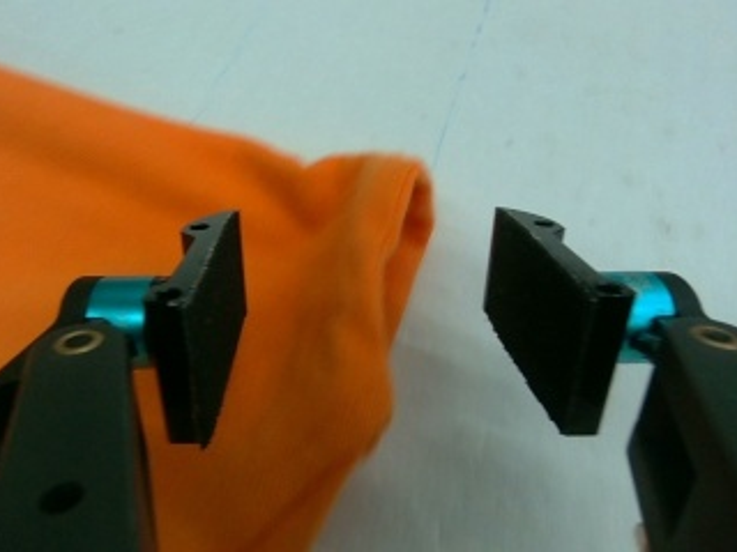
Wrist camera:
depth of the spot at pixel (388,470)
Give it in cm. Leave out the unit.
10.6
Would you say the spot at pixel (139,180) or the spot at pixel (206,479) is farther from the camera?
spot at pixel (139,180)
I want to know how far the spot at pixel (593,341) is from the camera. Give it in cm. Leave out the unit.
7.7
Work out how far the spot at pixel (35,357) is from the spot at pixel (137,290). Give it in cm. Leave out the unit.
1.8
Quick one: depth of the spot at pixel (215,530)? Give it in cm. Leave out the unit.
9.2
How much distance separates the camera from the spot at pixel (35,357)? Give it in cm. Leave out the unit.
6.4
